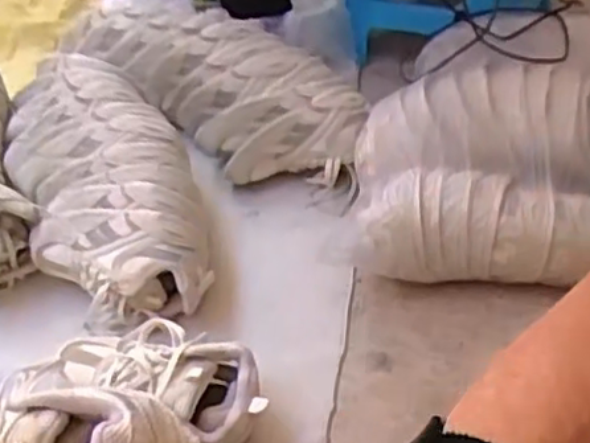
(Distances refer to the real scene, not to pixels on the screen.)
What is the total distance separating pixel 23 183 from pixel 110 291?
0.272 m

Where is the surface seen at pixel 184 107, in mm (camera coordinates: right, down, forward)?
(-160, -166, 1307)

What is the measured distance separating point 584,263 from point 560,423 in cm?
75.5

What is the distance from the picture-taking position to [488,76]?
44.15 inches

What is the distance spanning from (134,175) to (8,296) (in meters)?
0.237

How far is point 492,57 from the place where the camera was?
3.707 ft

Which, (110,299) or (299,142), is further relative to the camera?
(299,142)

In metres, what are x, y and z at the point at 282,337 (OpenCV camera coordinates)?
(-0.014, 0.139, 1.001)

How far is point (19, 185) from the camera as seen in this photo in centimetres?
121.5

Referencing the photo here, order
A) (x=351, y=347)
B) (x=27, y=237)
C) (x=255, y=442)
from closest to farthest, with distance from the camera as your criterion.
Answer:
(x=255, y=442) < (x=351, y=347) < (x=27, y=237)

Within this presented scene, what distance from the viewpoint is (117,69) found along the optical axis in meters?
1.285

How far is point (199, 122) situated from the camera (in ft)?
4.316

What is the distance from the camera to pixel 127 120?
45.46 inches

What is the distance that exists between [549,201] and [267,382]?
39.4cm

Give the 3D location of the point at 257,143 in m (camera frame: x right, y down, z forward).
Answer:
(-0.050, -0.107, 1.208)

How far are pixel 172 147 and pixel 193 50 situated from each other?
0.238 metres

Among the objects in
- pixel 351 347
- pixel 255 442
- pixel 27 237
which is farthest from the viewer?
pixel 27 237

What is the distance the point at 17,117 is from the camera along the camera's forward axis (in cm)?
131.7

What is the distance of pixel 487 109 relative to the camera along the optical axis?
110.1 centimetres

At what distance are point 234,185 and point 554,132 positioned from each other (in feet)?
1.533

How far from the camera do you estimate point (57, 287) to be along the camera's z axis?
1.125m

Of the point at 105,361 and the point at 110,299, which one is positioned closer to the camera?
the point at 105,361
